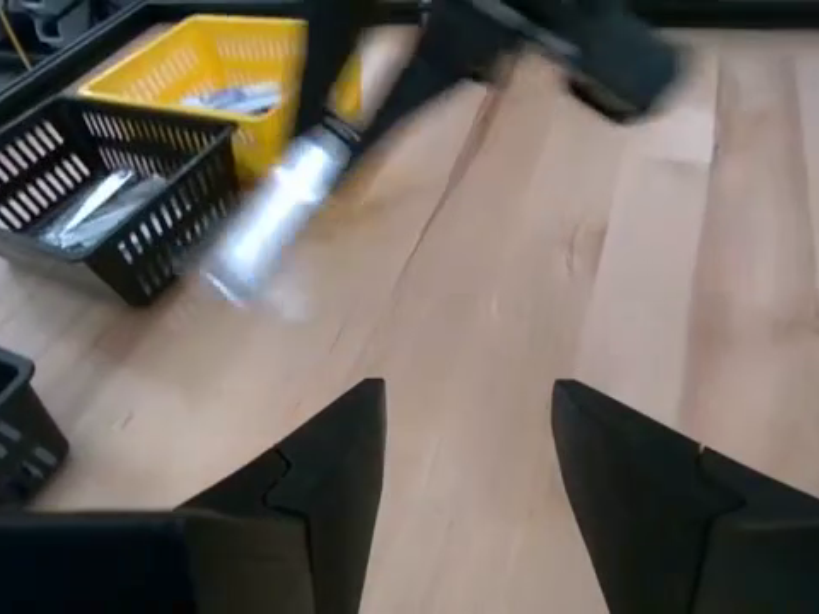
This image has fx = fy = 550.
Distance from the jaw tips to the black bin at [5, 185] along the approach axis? 0.238m
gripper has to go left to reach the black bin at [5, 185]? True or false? True
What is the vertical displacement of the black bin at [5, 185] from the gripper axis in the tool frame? Up 0.015m
